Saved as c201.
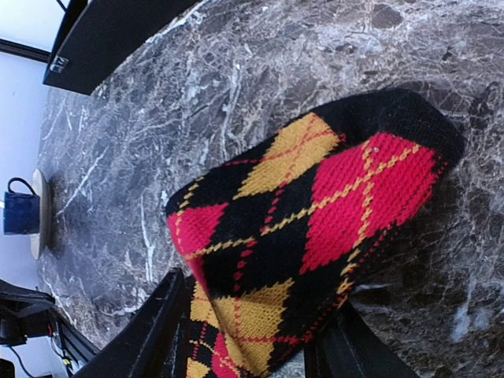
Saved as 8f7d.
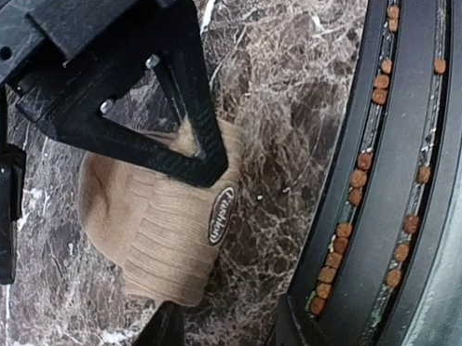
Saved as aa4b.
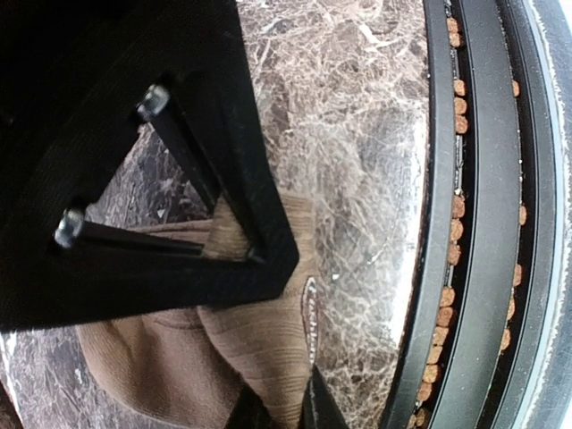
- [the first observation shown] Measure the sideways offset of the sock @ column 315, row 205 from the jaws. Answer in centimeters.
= right by 1.8
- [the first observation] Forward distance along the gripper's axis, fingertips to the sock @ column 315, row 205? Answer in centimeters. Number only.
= 0.7
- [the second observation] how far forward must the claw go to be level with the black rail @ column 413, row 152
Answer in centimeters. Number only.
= 5.4
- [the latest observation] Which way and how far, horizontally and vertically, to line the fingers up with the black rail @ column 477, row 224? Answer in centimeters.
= right by 6.9; up by 4.3
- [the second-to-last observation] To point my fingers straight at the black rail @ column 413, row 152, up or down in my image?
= up
